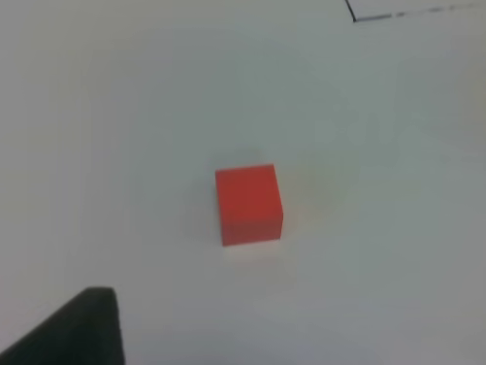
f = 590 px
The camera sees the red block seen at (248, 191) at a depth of 38.3 centimeters.
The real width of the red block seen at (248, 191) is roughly 3.9 centimeters.
